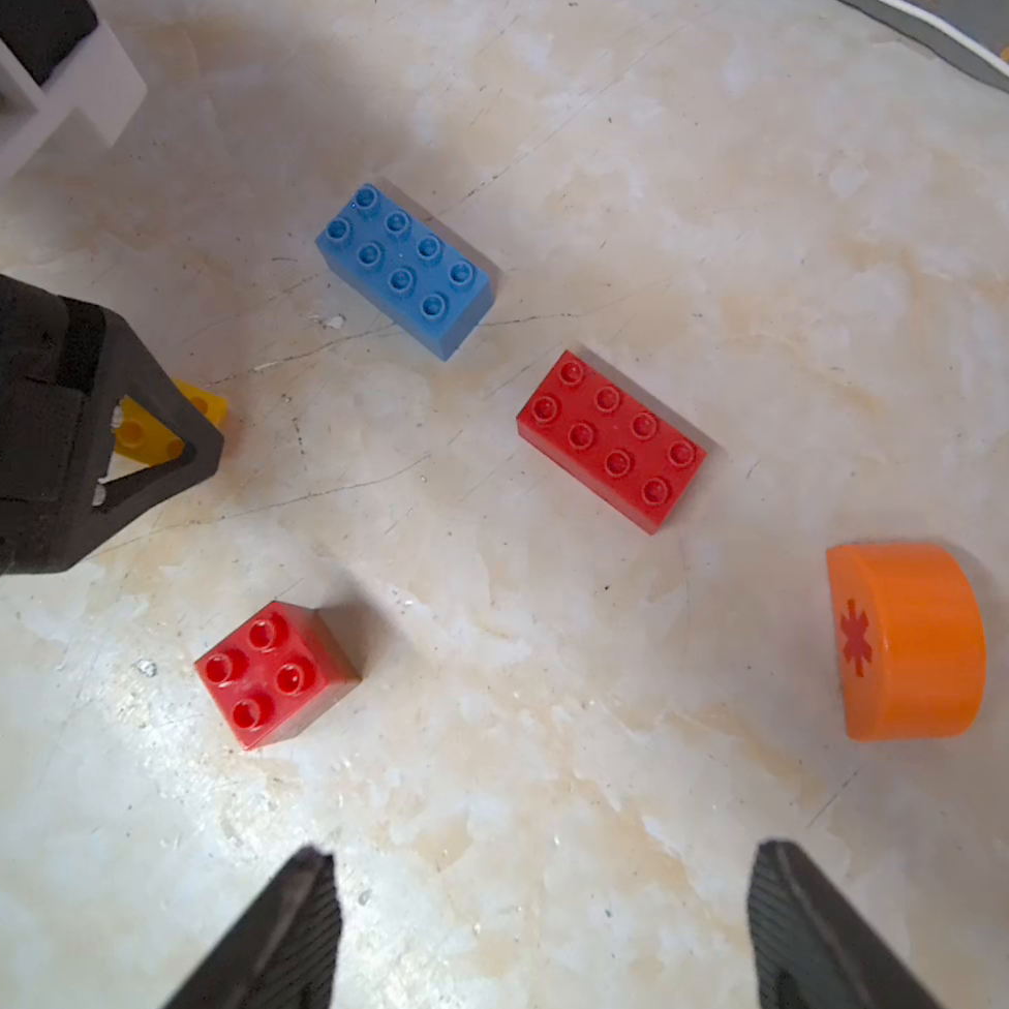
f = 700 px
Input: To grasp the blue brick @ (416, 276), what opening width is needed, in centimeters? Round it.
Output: About 3 cm.
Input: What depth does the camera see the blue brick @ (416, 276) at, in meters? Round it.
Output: Roughly 0.27 m.
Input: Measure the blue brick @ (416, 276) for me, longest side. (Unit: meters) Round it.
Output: 0.07 m.
